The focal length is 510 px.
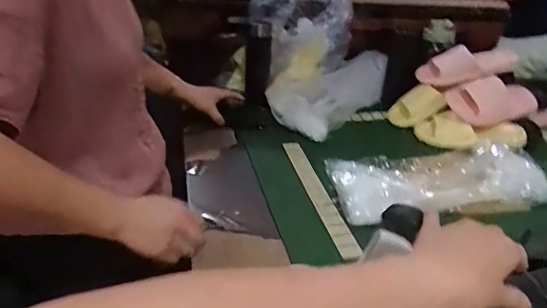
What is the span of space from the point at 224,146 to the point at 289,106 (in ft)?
0.790

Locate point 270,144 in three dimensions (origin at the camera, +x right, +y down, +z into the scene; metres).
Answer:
(-0.008, -0.024, 1.273)

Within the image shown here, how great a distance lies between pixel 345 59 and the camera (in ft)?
4.475

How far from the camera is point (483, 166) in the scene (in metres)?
1.094

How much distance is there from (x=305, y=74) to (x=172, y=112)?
0.390 meters

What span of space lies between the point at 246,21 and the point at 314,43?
0.198 metres

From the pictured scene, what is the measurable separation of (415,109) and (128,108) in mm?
768

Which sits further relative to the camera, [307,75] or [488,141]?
[307,75]

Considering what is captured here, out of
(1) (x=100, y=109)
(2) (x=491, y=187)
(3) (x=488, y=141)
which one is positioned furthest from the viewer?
(3) (x=488, y=141)

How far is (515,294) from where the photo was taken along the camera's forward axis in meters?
0.391

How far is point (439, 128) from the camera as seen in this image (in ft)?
4.036

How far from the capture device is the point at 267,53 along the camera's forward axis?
1.314 meters

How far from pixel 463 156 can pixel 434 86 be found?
0.234m

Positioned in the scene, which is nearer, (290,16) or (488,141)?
(488,141)

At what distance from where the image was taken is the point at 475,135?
1.187 meters

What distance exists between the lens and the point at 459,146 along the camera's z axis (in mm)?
1180

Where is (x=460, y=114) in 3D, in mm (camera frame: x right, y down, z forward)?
(455, -96, 1234)

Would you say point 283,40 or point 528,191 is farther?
point 283,40

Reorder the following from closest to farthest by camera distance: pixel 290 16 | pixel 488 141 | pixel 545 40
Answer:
pixel 488 141 → pixel 290 16 → pixel 545 40

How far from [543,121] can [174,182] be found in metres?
1.006

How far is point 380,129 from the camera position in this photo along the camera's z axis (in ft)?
4.191

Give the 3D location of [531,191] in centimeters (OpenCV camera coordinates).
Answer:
(53.1, 7.7, 104.4)

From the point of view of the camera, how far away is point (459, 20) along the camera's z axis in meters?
1.500
